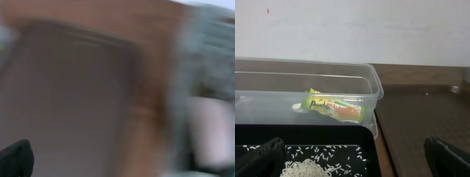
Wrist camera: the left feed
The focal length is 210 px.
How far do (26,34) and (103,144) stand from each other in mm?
307

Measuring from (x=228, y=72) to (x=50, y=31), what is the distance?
42.5 centimetres

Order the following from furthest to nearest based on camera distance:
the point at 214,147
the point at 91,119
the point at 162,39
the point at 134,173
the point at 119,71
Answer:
the point at 162,39 → the point at 119,71 → the point at 91,119 → the point at 134,173 → the point at 214,147

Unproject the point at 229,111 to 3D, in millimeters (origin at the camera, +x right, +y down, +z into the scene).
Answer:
(184, 39, 339)

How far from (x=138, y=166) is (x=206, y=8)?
13.93 inches

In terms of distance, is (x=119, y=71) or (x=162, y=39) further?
(x=162, y=39)

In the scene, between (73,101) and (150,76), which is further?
(150,76)

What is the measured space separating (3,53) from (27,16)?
0.368ft

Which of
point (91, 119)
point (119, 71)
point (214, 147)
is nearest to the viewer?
point (214, 147)

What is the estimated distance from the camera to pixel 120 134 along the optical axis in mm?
413

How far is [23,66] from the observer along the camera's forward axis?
1.520 feet

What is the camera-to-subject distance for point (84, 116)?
1.394ft

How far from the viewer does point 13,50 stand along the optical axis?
478 mm

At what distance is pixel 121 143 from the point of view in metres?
0.407

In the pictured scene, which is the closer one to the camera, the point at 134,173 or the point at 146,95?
the point at 134,173

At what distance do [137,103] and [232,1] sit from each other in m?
0.364

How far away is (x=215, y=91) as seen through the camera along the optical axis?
45.2 centimetres

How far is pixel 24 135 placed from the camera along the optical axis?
0.405 m

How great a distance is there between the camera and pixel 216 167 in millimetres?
310

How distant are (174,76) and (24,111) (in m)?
0.316

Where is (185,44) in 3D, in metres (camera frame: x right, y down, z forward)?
(0.148, -0.095, 0.452)

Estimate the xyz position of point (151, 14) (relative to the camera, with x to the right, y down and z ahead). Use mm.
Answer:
(89, -194, 551)

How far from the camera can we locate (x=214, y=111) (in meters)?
0.334
